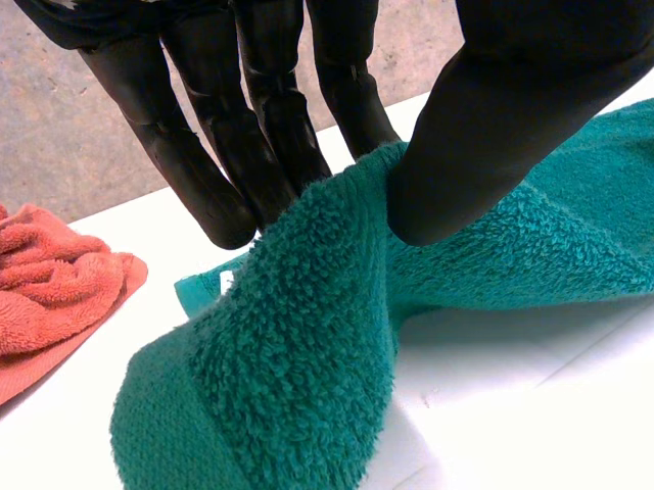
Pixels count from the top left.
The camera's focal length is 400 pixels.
Check which of pixel <74, 130> and pixel <567, 295> is farther from the camera.

pixel <74, 130>

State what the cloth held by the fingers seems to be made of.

It seems to be made of looped terry fabric.

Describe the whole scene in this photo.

A black robotic hand is pinching a fold of a teal towel over a white surface. Part of a crumpled orange-red towel lies at the left edge. A speckled, brownish-grey floor is visible at the top.

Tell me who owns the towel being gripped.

Can't tell from the photo.

